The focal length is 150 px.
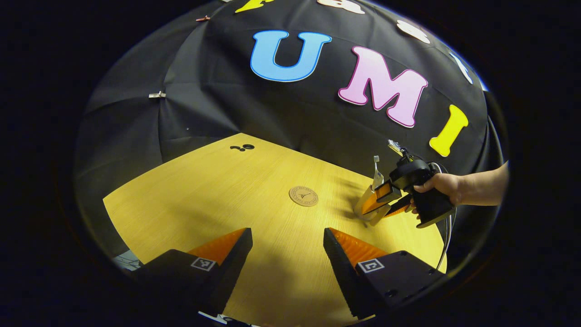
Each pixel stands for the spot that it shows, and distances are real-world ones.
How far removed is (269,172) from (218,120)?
1.430 ft

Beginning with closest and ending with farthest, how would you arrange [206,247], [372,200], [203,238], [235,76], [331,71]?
[206,247] → [203,238] → [372,200] → [331,71] → [235,76]

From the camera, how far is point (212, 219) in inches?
10.38

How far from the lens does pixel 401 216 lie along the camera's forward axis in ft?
1.347

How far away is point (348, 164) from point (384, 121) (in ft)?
0.927

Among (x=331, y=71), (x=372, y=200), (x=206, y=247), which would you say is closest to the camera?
(x=206, y=247)

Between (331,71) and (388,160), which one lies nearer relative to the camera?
(331,71)

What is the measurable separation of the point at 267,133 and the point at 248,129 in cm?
10.6

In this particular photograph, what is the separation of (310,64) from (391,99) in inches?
13.98

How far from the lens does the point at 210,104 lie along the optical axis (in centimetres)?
57.0

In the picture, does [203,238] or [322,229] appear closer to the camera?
[203,238]

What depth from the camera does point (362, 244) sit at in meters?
0.103

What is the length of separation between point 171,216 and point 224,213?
13.1 centimetres

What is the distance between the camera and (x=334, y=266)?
0.093 meters

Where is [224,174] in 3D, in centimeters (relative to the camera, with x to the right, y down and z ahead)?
(-20.3, 2.1, 40.7)

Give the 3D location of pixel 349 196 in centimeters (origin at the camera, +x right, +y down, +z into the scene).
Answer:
(20.2, 11.2, 46.7)

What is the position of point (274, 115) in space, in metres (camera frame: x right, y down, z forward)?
(-0.072, -0.267, 0.606)

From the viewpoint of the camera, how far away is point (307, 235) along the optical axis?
0.294m

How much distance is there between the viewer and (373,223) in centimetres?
33.8

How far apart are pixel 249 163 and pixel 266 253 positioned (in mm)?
348

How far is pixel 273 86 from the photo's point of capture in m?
0.515

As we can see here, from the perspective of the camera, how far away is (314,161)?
64.6 cm

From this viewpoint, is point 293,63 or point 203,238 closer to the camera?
point 203,238
